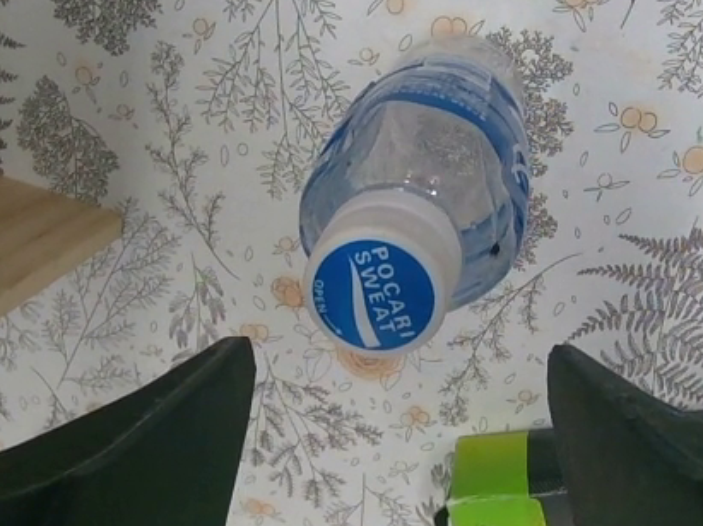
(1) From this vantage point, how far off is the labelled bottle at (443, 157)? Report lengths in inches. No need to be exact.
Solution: ~7 inches.
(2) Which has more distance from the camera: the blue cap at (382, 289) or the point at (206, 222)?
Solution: The point at (206, 222).
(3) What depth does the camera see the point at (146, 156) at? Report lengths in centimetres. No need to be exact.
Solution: ~37 centimetres.
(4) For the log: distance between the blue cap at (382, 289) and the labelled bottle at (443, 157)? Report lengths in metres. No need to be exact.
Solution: ~0.04 metres.
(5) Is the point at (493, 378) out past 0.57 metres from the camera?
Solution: No.
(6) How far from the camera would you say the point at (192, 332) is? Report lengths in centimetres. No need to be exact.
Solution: ~41 centimetres.
